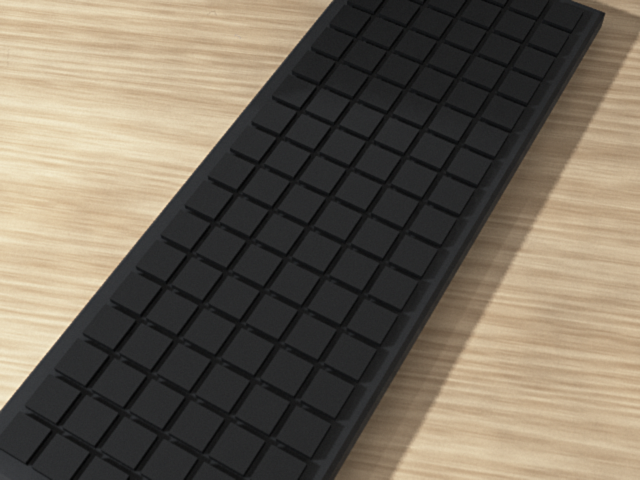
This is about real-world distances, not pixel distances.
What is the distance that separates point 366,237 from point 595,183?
0.395ft

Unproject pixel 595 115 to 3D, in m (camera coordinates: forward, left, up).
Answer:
(0.510, -0.139, 0.063)

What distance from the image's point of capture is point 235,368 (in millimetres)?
418

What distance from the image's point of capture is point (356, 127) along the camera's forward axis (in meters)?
0.485

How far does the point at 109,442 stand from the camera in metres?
0.397

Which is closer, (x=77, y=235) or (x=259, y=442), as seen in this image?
(x=259, y=442)

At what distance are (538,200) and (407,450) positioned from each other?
0.468 feet

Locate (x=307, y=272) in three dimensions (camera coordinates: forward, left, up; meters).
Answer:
(0.440, 0.005, -0.014)

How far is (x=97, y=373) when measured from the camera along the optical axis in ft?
1.365

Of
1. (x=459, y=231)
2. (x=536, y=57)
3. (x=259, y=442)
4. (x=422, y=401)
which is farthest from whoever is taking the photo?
(x=536, y=57)

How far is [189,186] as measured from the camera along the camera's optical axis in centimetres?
47.0

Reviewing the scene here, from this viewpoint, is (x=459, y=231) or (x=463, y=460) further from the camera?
(x=459, y=231)

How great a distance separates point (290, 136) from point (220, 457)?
0.163 m

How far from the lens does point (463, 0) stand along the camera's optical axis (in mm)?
532

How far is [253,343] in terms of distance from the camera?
421 mm

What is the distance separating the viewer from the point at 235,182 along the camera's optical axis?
46.7 centimetres

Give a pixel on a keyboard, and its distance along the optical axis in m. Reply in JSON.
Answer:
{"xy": [301, 250], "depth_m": 0.446}

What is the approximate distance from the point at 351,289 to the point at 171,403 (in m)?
0.091
